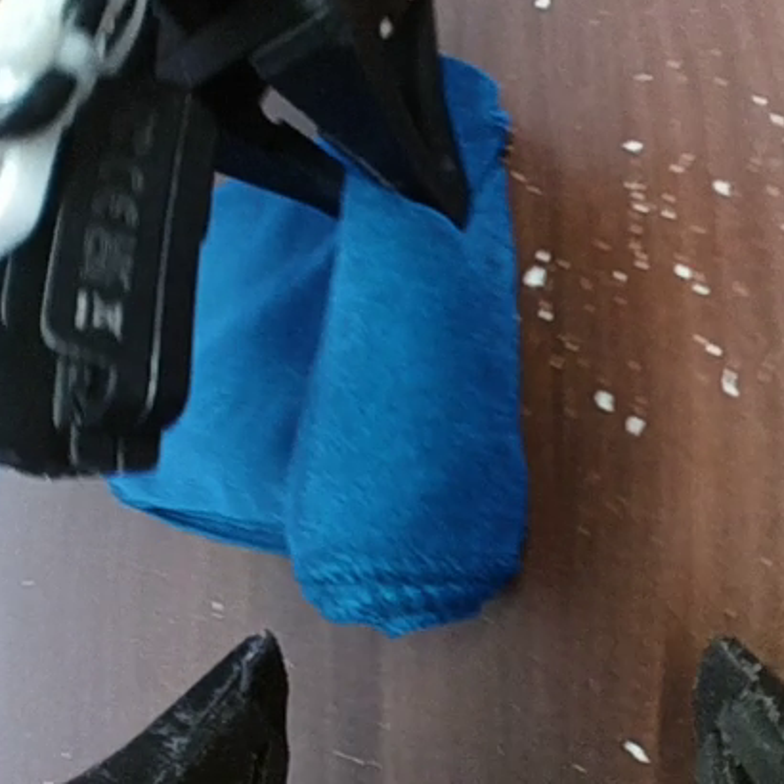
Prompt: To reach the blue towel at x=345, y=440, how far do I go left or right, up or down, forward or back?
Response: left 2.9 cm / up 1.7 cm / forward 4.4 cm

